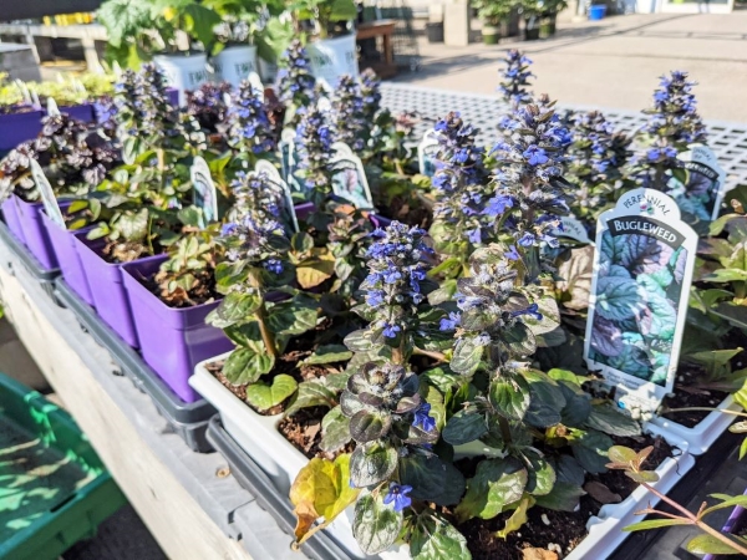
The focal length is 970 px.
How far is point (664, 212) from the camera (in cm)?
48.1
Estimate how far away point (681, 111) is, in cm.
60.4
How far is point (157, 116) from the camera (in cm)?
72.3
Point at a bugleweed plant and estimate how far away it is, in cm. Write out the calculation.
Pixel: (252, 295)
Opposite edges: (252, 176), (264, 410)
Apparent size = √((264 - 252)² + (410 - 176)²) = 234 px
Actual size ≈ 13.2 cm
Distance = focal length · actual size / apparent size = 970 · 13.2 / 234 = 54.7 cm
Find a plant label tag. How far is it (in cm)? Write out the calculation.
Pixel: (639, 298)
Opposite edges: (631, 407), (646, 191)
Apparent size = √((646 - 631)² + (407 - 191)²) = 217 px
Actual size ≈ 11.2 cm
Distance = focal length · actual size / apparent size = 970 · 11.2 / 217 = 50.1 cm
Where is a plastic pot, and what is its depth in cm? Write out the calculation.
Pixel: (171, 330)
Opposite edges: (131, 263), (201, 397)
Apparent size = √((201 - 131)² + (397 - 263)²) = 151 px
Actual size ≈ 9.2 cm
Distance = focal length · actual size / apparent size = 970 · 9.2 / 151 = 59.1 cm
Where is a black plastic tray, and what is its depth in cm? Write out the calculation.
Pixel: (143, 375)
Opposite edges: (55, 280), (212, 449)
Apparent size = √((212 - 55)² + (449 - 280)²) = 231 px
Actual size ≈ 14.6 cm
Distance = focal length · actual size / apparent size = 970 · 14.6 / 231 = 61.3 cm
